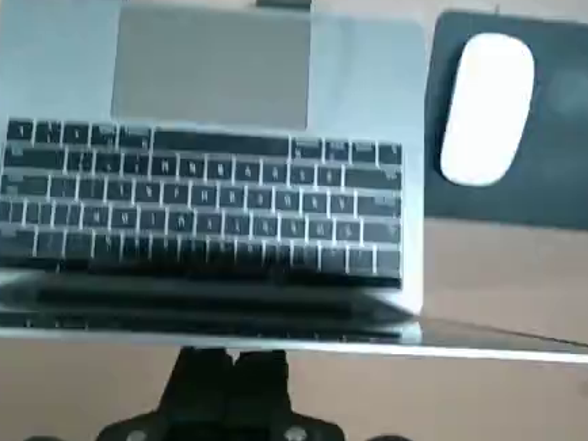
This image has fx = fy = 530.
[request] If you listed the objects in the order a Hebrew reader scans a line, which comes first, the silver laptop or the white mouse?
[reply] the white mouse
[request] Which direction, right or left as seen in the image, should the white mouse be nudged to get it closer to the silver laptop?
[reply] left
